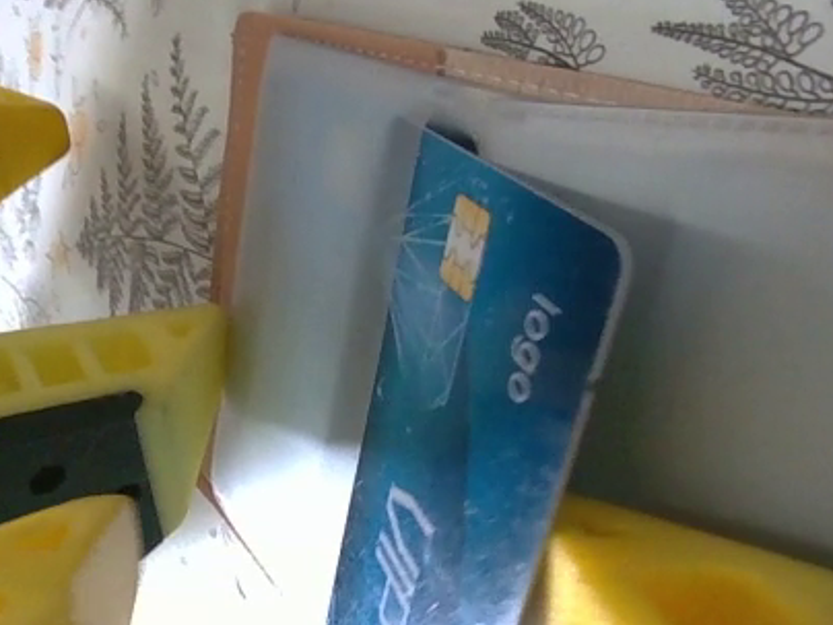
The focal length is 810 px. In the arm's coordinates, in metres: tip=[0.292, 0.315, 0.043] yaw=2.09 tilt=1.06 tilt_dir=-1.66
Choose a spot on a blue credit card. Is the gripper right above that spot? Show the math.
Blue credit card: at (506, 291)
Where the gripper would land: (409, 512)
Offset right in the picture ≈ 0.017 m
Offset up in the picture ≈ 0.027 m
Picture right, in the arm's axes = (cos(yaw), sin(yaw)) = (cos(2.09), sin(2.09)) = (-0.496, 0.868)
Picture up, in the arm's axes = (-sin(yaw), cos(yaw)) = (-0.868, -0.496)
Move = offset right * picture right + offset up * picture up = 0.017 * (-0.496, 0.868) + 0.027 * (-0.868, -0.496) = (-0.032, 0.001) m
Goal = tip + move = (0.292, 0.315) + (-0.032, 0.001) = (0.260, 0.316) m
Distance to move = sqrt((-0.032)^2 + 0.001^2) = 0.032 m
Lined up (within 0.02 m)? 0.032 >= 0.02, so no
